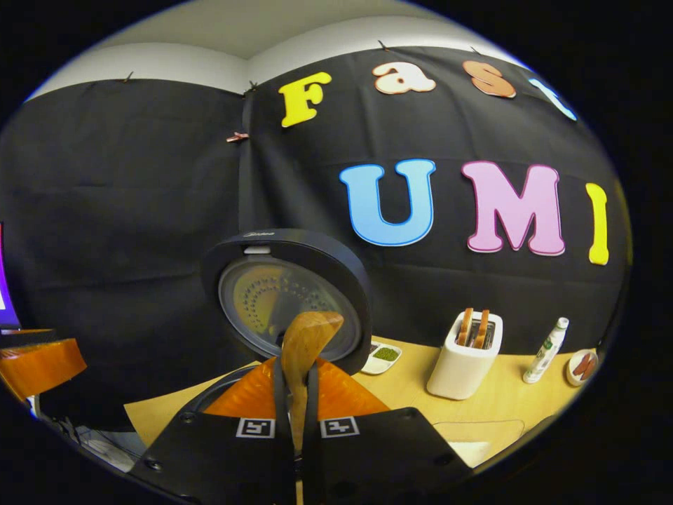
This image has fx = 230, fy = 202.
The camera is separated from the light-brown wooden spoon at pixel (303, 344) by 10.6 centimeters.
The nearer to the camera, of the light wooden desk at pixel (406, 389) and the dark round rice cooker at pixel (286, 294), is the dark round rice cooker.
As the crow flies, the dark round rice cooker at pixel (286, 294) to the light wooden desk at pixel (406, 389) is 44.0 centimeters.
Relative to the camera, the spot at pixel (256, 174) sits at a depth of 83.7 centimeters.
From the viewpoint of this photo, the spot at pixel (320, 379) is 10.0 centimeters away.
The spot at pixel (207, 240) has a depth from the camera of 94.6 centimeters.
